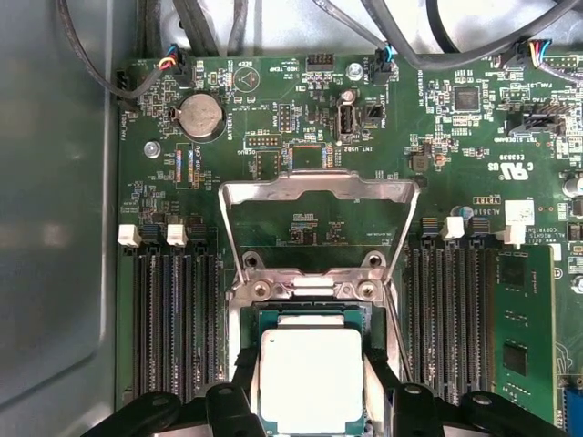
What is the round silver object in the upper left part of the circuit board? It is a coin battery.
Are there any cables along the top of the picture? Yes, there are several.
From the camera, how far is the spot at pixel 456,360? That's 158mm.
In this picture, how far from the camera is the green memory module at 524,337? The depth is 138mm.
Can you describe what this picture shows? A robot gripper is positioned at an open processor socket on a green computer motherboard, with memory slots on both sides.
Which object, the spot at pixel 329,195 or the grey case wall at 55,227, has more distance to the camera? The spot at pixel 329,195 is more distant.
